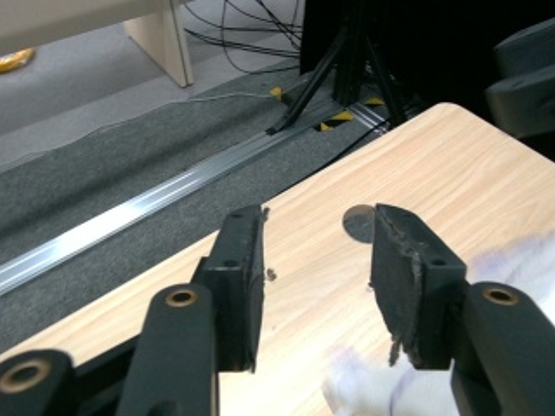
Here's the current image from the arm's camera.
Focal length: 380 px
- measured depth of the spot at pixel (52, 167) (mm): 1260
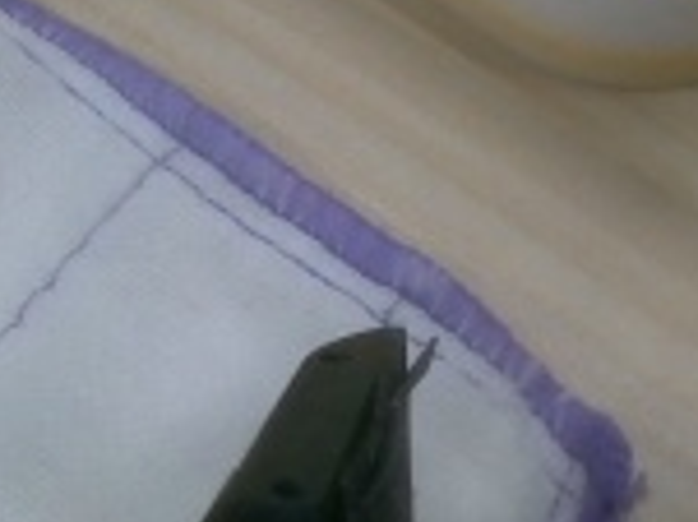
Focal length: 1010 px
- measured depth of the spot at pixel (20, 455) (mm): 146
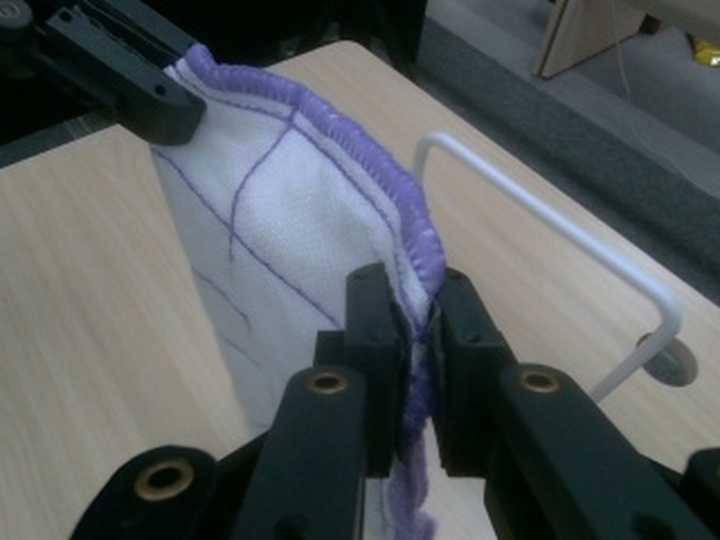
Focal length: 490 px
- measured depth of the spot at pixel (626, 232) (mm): 1298
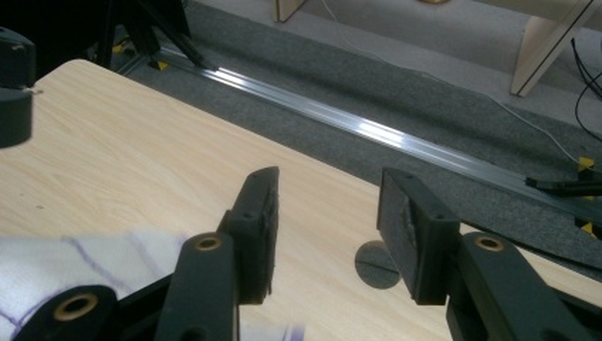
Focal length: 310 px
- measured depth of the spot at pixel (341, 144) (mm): 1162
